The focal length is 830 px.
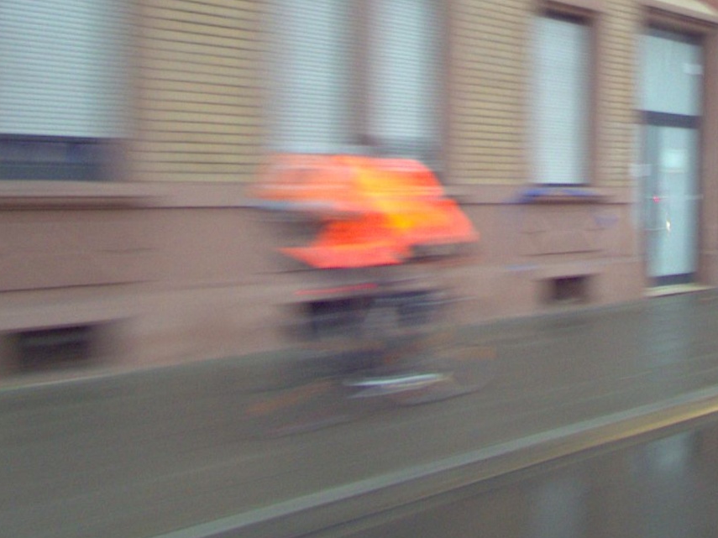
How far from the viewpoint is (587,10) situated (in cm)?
906

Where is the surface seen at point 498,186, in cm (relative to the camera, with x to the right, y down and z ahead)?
(143, -81, 845)

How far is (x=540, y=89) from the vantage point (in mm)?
8948

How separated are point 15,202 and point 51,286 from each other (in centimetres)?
62

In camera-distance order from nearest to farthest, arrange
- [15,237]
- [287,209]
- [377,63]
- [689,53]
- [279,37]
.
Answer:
1. [287,209]
2. [15,237]
3. [279,37]
4. [377,63]
5. [689,53]

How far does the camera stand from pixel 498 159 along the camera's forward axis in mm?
8451

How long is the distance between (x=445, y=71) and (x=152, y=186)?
309 cm

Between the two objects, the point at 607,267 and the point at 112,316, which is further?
the point at 607,267

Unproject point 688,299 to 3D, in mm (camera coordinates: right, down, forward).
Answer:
(3948, 367, 9648)

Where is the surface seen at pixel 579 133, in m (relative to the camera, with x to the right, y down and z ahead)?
(2.57, -1.50, 9.36)

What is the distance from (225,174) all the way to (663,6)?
6.16 metres

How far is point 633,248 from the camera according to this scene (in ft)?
32.0

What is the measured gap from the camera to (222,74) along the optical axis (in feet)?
22.1

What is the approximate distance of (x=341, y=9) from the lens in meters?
7.49

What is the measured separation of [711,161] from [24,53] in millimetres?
8490

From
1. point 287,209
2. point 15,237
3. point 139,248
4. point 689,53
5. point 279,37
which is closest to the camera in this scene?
point 287,209

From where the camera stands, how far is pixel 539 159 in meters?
9.02

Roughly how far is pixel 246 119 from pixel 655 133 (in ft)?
19.2

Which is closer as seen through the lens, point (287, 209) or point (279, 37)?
point (287, 209)

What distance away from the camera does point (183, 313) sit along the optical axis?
6.73 m

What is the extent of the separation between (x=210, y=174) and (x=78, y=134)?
38.6 inches

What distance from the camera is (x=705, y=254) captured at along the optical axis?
35.7ft

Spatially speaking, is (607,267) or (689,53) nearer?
(607,267)
